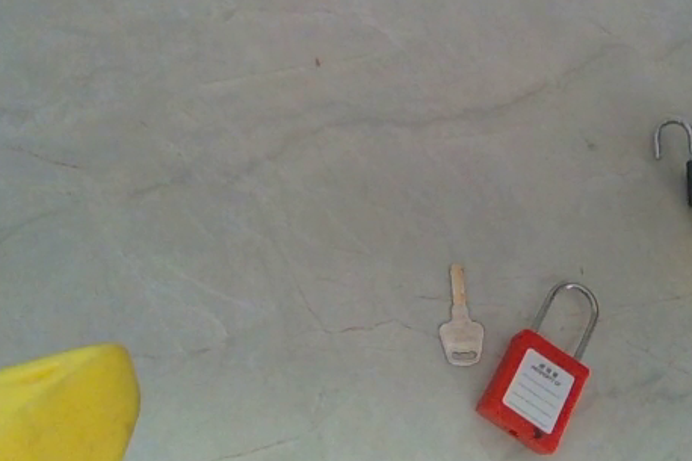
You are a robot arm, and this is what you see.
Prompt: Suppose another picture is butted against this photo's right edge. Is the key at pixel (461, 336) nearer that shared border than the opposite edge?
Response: yes

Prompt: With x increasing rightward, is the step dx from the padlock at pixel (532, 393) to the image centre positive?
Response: no

